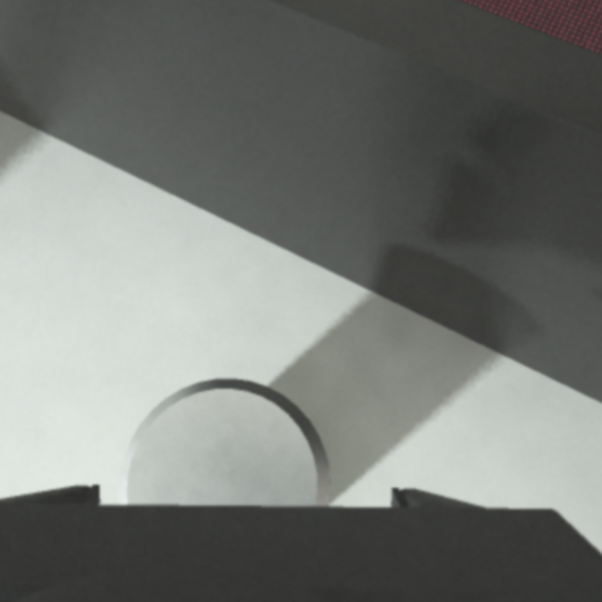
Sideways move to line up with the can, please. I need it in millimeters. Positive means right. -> -8
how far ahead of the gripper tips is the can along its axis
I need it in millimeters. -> 32
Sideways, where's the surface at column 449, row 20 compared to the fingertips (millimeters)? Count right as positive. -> 50
